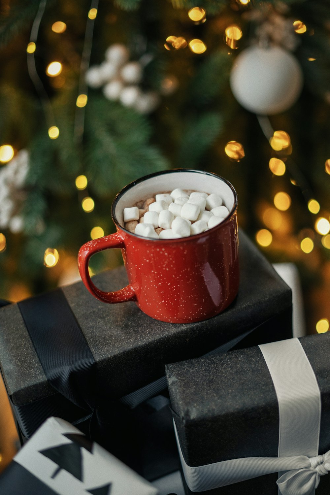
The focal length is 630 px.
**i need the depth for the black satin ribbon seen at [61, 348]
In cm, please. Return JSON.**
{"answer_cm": 42.4}

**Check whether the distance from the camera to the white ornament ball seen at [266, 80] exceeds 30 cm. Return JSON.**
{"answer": true}

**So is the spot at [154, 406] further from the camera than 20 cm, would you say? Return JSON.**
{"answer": true}

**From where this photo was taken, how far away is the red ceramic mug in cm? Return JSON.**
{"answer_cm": 39.4}

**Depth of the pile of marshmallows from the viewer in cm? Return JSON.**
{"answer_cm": 41.5}

